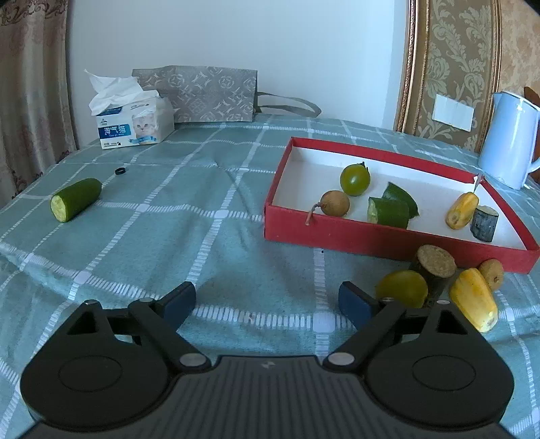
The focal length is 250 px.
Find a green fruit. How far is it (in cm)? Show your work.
Location: (355, 179)
Edges: (351, 164), (358, 195)
Size in the image = √((358 - 351)² + (195 - 164)²) = 32 px
True size ≈ 3.4 cm
Distance from the camera = focal length · true size / size in the image = 250 · 3.4 / 32 = 26.6 cm
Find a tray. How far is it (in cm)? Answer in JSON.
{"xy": [310, 168], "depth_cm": 33.0}
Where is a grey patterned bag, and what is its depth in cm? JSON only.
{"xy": [199, 93], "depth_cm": 47.2}
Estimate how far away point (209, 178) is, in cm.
29.7
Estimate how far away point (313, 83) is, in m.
0.702
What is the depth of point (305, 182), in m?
0.295
